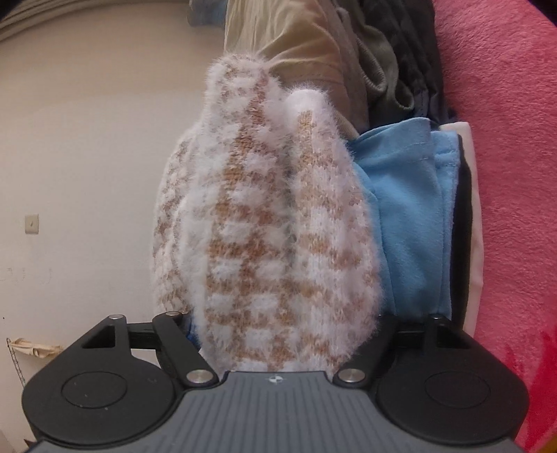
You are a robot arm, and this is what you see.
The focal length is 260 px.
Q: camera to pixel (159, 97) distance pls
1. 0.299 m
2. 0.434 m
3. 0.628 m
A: 3
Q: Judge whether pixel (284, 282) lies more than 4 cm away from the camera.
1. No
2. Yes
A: 2
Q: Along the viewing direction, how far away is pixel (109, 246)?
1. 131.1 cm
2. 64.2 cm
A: 2
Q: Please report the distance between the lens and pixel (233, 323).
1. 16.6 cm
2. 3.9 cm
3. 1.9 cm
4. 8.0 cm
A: 4
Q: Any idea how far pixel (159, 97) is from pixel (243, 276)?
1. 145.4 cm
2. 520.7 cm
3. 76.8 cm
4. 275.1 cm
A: 3
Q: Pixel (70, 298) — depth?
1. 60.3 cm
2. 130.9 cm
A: 1
